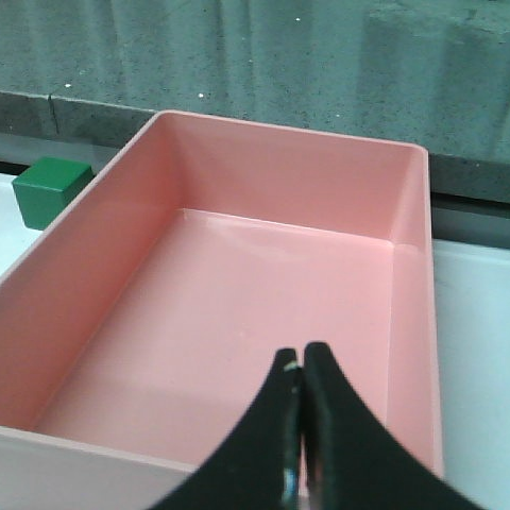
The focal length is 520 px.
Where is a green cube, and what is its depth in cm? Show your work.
Position in the image: (48, 186)
Edge pixels: (21, 212), (71, 160)
Span in the image = √((71 - 21)² + (212 - 160)²) = 72 px
Real span ≈ 6.4 cm
Distance = focal length · real span / span in the image = 520 · 6.4 / 72 = 46.2 cm
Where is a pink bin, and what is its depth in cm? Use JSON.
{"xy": [230, 241], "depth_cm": 48.3}
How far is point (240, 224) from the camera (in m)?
0.505
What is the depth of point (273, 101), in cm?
52.6
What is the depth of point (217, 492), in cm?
6.4
